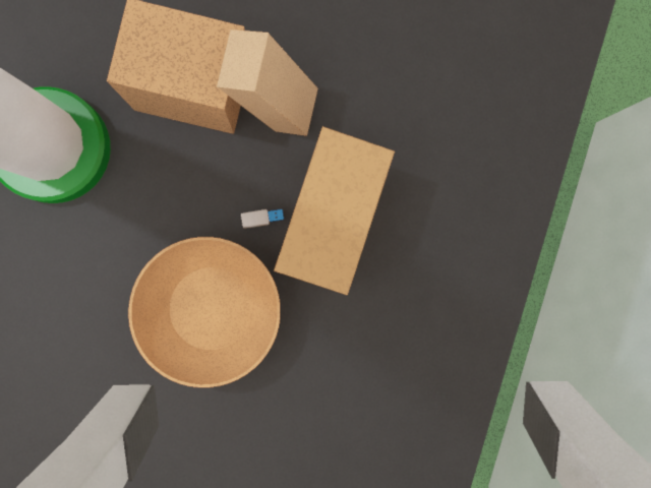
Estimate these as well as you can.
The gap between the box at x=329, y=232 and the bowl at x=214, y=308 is 0.5 cm.
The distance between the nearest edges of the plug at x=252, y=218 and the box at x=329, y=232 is 0.7 cm.
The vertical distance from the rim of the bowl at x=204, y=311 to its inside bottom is 3.8 cm.
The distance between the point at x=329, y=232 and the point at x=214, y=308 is 12.8 cm.
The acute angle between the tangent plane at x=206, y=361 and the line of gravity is 38°.
